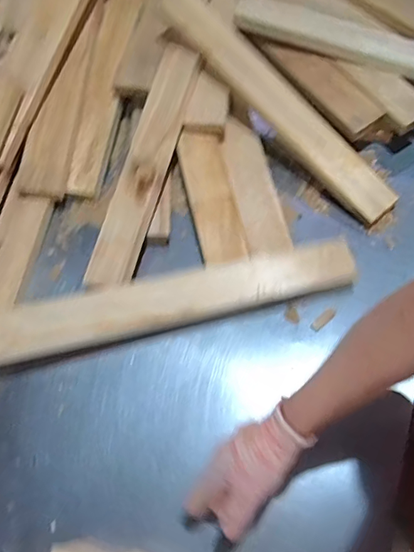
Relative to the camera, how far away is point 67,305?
64.9cm

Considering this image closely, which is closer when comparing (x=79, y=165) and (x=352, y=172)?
(x=352, y=172)

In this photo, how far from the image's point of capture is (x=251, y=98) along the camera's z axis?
30.95 inches

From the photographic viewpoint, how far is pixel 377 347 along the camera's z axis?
367 millimetres

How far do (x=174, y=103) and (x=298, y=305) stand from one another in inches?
16.16

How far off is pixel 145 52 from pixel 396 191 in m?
0.516

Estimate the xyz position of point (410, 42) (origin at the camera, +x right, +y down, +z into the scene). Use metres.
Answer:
(0.371, -0.405, 0.819)

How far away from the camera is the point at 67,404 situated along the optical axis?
2.085 ft

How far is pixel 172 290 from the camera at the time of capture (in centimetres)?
64.1

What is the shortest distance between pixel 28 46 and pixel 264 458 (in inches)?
30.25

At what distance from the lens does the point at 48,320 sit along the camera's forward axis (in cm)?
63.7

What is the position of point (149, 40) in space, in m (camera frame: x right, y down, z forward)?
(-0.089, -0.409, 0.912)

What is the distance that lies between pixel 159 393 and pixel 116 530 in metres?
0.184

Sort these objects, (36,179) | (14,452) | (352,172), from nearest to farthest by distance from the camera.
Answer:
(14,452), (352,172), (36,179)

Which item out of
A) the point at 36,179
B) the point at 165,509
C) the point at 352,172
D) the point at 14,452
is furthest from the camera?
the point at 36,179

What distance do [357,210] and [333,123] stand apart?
0.512 ft

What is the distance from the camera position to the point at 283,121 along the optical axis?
2.539 ft

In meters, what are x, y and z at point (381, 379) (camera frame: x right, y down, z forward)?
(0.159, 0.095, 0.367)

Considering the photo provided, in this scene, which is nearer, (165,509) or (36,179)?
(165,509)

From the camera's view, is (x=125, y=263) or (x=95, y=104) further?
(x=95, y=104)

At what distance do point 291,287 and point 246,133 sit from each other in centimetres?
33.4

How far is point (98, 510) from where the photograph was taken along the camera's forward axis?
21.64 inches

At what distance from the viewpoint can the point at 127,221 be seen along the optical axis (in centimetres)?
71.9
